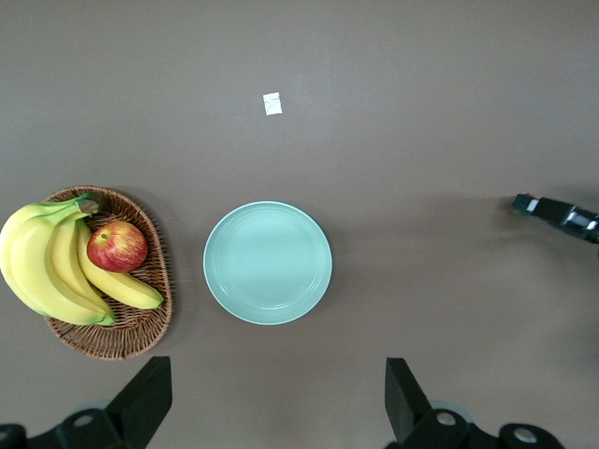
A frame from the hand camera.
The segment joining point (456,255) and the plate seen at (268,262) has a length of 30 cm.
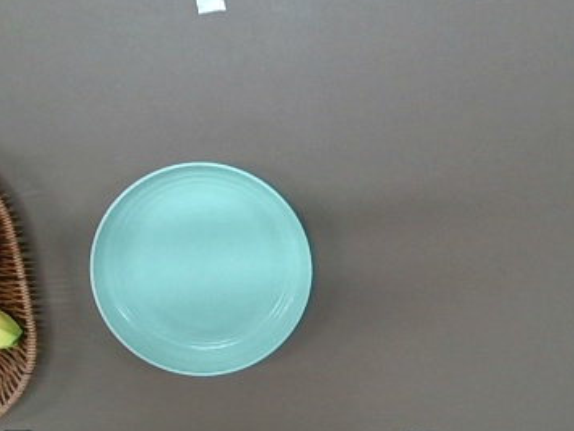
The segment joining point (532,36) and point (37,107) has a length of 44 cm.
